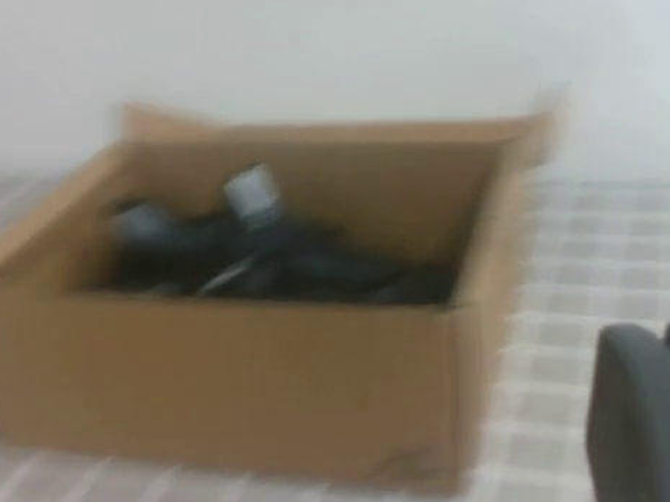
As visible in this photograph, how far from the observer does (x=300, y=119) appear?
847mm

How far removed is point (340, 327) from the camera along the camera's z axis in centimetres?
45.5

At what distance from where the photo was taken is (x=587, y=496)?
48.0 centimetres

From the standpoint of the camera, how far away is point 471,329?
433mm

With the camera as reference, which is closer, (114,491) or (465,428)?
(465,428)

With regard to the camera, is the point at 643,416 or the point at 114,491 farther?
the point at 114,491

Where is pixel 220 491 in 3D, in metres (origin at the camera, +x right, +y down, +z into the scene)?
(-0.067, 0.141, 0.512)

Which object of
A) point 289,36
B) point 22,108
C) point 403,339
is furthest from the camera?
point 22,108

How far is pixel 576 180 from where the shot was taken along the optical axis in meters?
0.797

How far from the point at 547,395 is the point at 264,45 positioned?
0.438 meters

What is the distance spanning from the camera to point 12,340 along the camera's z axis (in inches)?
20.81

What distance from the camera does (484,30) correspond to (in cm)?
74.7

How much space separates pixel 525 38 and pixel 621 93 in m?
0.095

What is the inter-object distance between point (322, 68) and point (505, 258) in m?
0.361

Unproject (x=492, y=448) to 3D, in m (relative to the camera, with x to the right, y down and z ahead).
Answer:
(0.093, 0.117, 0.519)

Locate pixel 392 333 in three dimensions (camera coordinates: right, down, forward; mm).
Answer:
(30, 43, 448)

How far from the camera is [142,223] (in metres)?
0.624

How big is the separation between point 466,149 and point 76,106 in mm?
488

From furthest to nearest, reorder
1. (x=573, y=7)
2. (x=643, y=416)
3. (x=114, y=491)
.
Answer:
(x=573, y=7), (x=114, y=491), (x=643, y=416)

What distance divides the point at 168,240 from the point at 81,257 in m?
0.066

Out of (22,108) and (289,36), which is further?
(22,108)

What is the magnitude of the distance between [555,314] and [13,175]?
2.049 ft

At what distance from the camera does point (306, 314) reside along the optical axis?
457 mm
